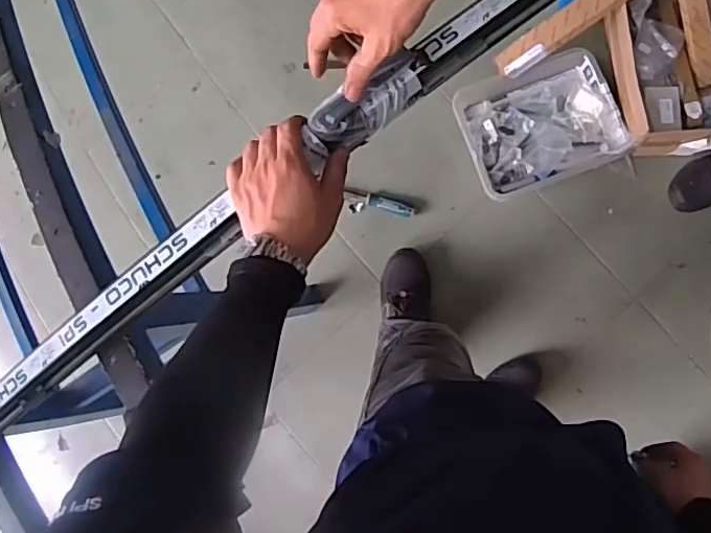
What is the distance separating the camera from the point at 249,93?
1.540 meters

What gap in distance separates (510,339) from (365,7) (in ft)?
3.489

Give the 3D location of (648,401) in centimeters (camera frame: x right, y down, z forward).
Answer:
(64.3, 32.7, 133.5)

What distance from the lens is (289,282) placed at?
0.539m

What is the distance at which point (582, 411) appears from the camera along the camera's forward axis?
1.370 meters

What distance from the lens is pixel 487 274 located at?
4.716 ft

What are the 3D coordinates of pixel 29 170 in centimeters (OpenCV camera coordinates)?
(-42.3, -10.5, 74.9)

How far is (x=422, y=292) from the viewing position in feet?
4.621

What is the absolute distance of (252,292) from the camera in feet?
1.697

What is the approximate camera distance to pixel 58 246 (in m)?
0.735

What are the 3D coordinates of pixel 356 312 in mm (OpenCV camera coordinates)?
(1, 103, 1466)

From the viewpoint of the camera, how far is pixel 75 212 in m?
0.748

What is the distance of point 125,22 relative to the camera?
1.661m
